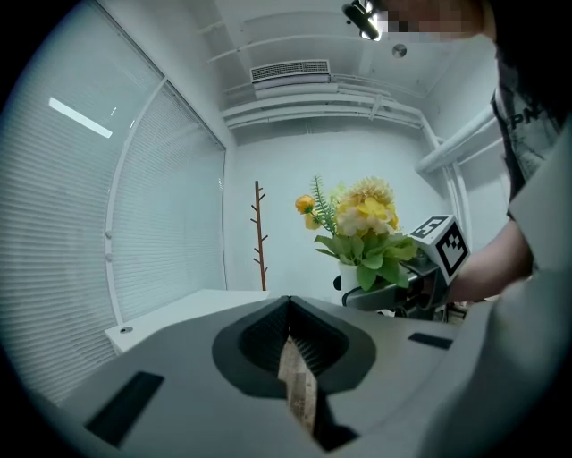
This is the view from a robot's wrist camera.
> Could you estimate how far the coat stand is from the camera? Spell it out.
One hundred twenty-two centimetres
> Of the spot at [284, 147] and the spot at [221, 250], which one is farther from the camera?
The spot at [284, 147]
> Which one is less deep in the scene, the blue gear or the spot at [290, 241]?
Not visible
